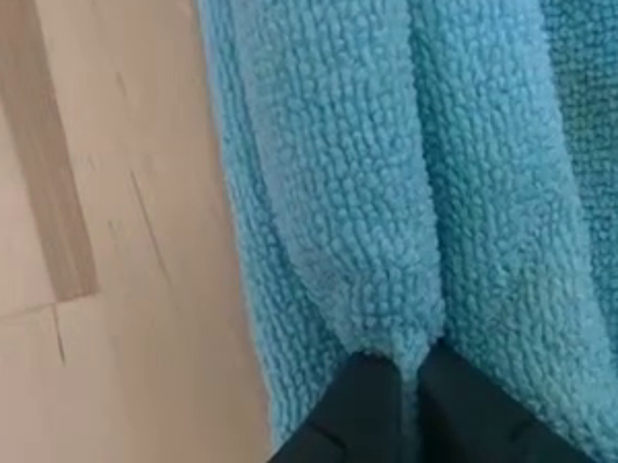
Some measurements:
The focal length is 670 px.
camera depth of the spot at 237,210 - 4.3in
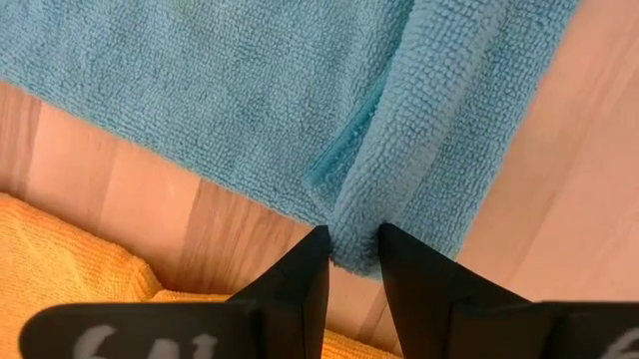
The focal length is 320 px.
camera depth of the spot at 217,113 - 4.8in
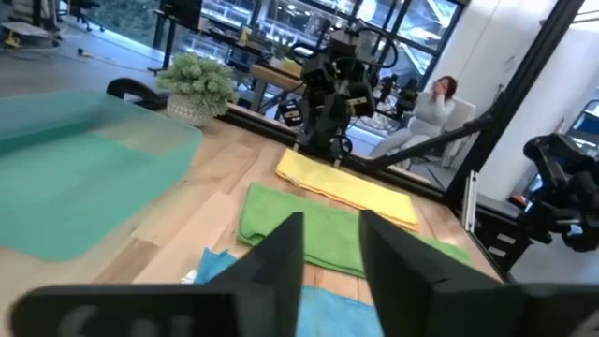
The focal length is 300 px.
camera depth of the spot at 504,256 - 30.2in
